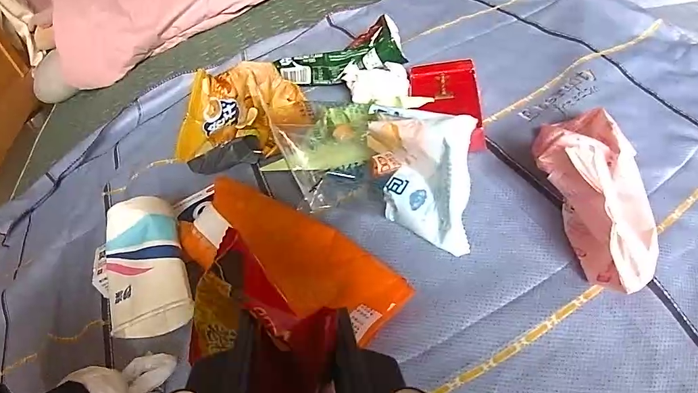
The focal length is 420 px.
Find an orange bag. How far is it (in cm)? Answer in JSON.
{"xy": [320, 270], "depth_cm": 23.6}
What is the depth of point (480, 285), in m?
0.219
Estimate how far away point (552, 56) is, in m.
0.314
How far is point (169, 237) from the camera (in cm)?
25.7
